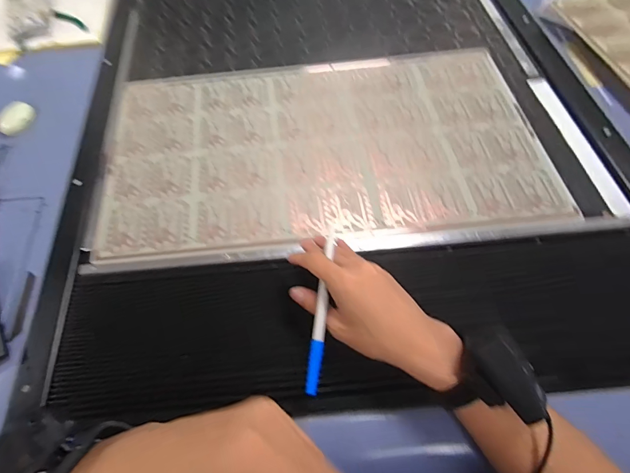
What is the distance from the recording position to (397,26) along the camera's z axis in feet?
2.256

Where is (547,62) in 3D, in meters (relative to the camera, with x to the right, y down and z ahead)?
(0.377, -0.286, 0.649)

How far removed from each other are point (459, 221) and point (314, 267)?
0.746 feet

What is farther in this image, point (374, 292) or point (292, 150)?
point (292, 150)

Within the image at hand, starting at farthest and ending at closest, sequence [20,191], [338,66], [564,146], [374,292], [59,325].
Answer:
1. [338,66]
2. [564,146]
3. [20,191]
4. [59,325]
5. [374,292]

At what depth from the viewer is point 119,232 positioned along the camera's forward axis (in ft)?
1.497

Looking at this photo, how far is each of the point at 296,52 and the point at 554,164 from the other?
43.9cm

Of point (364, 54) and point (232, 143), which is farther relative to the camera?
point (364, 54)

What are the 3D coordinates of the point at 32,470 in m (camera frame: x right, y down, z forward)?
(-0.148, 0.123, 0.175)

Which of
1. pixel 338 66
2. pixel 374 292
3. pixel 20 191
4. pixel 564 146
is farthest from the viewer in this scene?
pixel 338 66

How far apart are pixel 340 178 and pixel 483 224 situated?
189 millimetres

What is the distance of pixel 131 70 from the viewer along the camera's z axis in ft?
2.017

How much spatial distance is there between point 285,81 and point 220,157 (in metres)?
0.191

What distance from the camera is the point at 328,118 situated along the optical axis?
57.0 cm

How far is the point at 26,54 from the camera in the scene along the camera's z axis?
60.5 cm

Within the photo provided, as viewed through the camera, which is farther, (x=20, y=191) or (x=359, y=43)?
(x=359, y=43)

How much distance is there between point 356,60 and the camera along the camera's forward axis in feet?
2.100

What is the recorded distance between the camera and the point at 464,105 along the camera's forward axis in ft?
1.953

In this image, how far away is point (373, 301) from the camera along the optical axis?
328 millimetres

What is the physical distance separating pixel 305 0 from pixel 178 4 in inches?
10.10

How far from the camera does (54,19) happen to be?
652 millimetres

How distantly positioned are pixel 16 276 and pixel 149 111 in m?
0.308

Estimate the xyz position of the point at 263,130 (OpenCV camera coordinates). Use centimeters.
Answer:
(-8.1, -16.3, 55.5)
